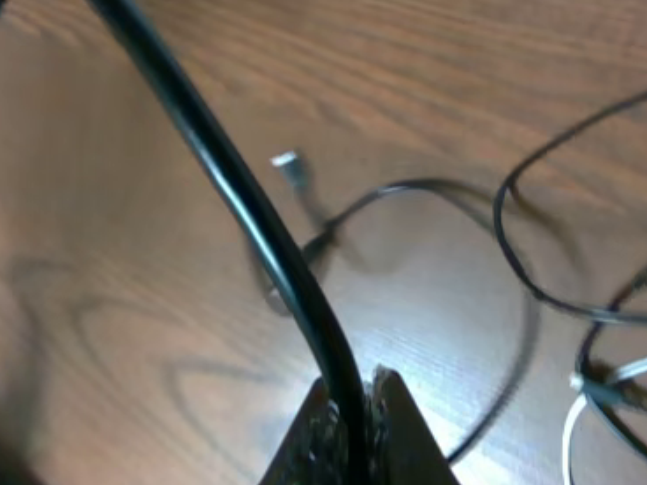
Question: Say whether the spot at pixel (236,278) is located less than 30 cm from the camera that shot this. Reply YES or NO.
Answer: NO

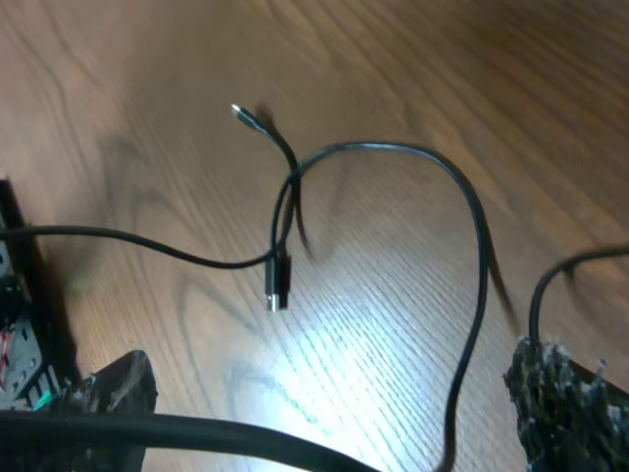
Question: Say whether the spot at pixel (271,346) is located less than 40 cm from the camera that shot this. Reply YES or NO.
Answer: YES

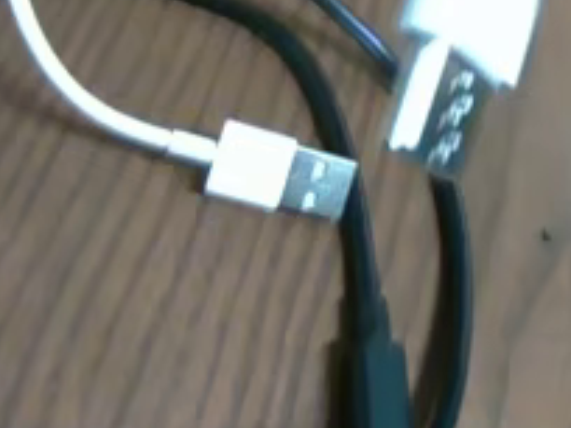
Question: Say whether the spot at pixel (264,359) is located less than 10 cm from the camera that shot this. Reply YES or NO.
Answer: NO

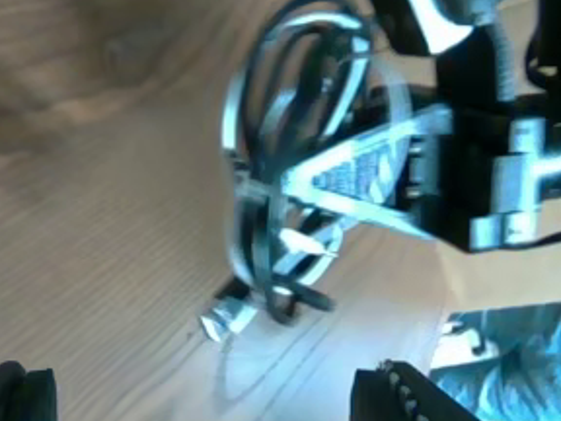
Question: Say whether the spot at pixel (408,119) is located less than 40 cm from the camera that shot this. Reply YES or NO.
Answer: YES

